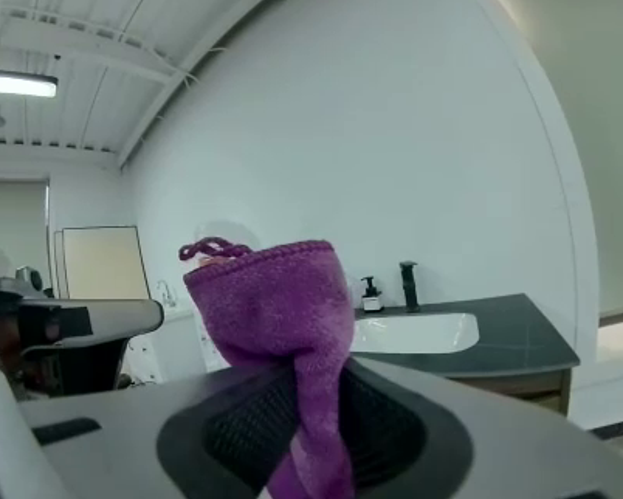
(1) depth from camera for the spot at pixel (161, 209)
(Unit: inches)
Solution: 83.5
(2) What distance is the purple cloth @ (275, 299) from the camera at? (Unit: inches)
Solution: 3.7
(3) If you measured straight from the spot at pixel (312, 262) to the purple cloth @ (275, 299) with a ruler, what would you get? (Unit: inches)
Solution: 0.9
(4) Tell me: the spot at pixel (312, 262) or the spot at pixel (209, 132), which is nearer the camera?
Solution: spot at pixel (312, 262)
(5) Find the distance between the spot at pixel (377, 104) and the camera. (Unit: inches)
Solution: 34.9
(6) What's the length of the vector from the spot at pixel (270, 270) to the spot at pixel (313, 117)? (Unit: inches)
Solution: 46.4
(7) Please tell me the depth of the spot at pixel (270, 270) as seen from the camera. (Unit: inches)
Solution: 3.7
